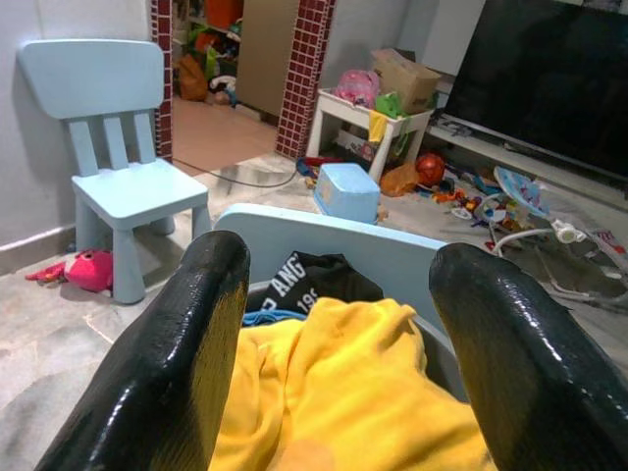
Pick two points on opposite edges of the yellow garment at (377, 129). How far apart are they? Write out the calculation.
True span ≈ 13.7 cm
Edge pixels: (377, 112), (377, 142)
Span in the image = 142 − 112 = 30 px
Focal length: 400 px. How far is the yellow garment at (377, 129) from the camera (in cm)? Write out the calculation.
Depth = focal length × true span ÷ span in the image = 400 × 13.7 ÷ 30 = 182.7 cm
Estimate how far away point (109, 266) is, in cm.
113.4
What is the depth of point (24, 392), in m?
0.887
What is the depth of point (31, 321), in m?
1.029
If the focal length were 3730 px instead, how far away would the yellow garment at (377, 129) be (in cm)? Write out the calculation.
Depth = focal length × true span ÷ span in the image = 3730 × 13.7 ÷ 30 = 1703.4 cm
